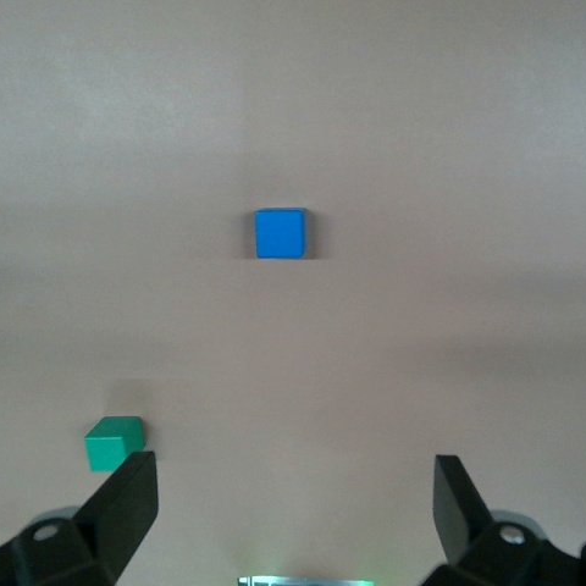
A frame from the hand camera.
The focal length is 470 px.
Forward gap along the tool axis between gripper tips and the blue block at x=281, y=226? 34.7 cm
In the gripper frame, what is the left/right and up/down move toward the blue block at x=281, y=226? left by 3.9 cm and up by 9.2 cm
